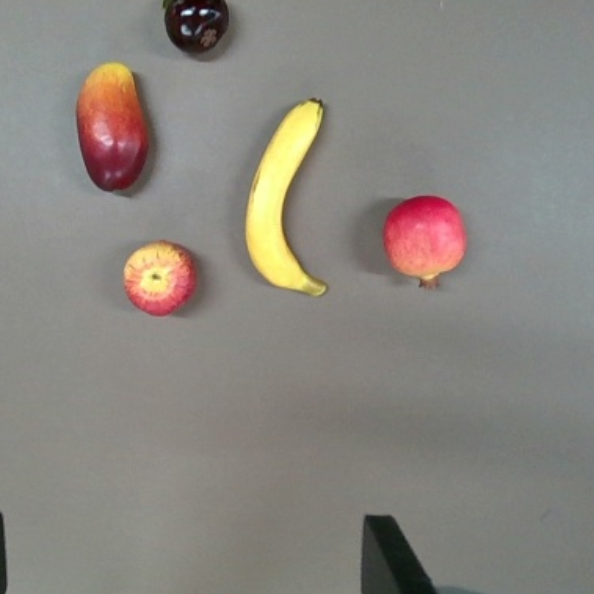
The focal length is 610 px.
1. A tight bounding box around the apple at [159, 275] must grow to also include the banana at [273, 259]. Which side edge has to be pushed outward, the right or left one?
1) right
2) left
1
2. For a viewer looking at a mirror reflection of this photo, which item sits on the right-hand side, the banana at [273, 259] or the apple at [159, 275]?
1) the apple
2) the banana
1
